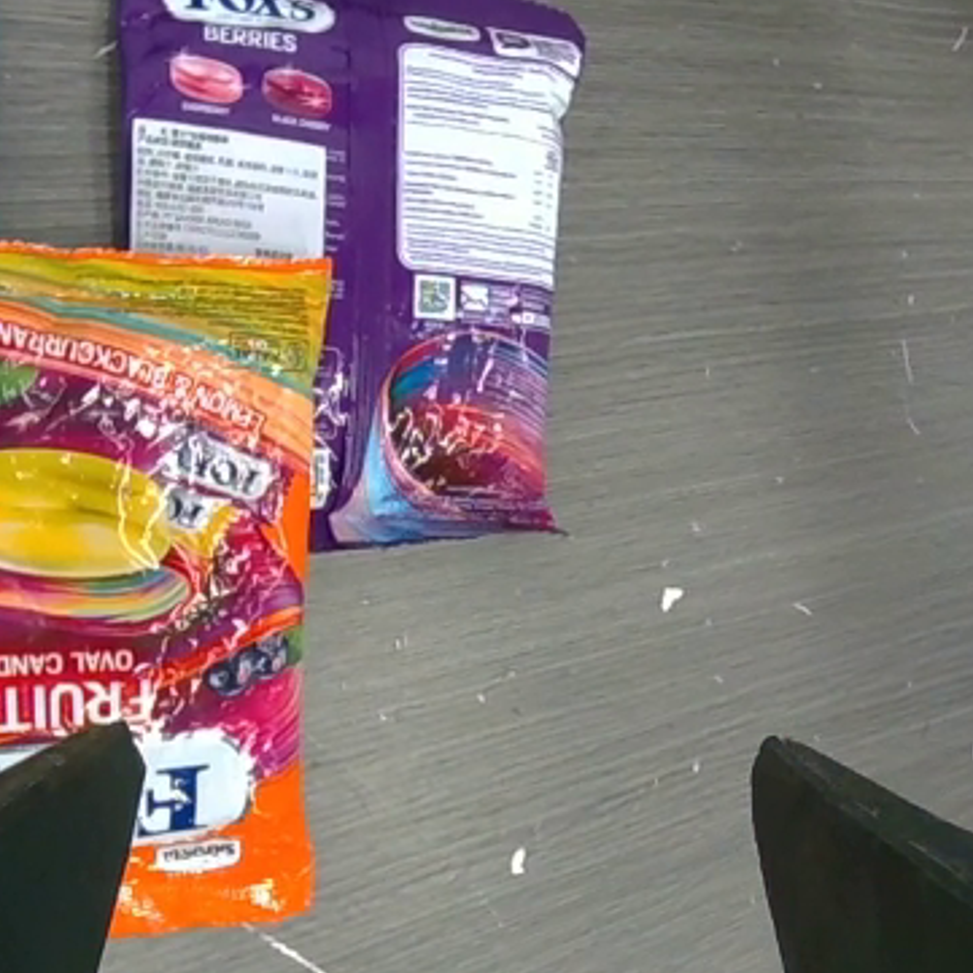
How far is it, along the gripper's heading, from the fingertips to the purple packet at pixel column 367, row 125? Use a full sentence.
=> Along where the gripper points, the separation between its tips and the purple packet at pixel column 367, row 125 is 8.1 inches.
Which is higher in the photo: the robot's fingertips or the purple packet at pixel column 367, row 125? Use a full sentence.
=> In the photo, the purple packet at pixel column 367, row 125 appears higher than the robot's fingertips.
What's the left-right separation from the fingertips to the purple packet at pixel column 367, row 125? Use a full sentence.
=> To line the gripper up with the purple packet at pixel column 367, row 125, it needs to move 0.9 inches to the left.
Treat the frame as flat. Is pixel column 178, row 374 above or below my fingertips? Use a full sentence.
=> Pixel column 178, row 374 appears above the fingertips in the frame.
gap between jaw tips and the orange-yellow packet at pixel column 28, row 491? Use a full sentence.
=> The gap from the gripper tips to the orange-yellow packet at pixel column 28, row 491 is around 5.8 inches.
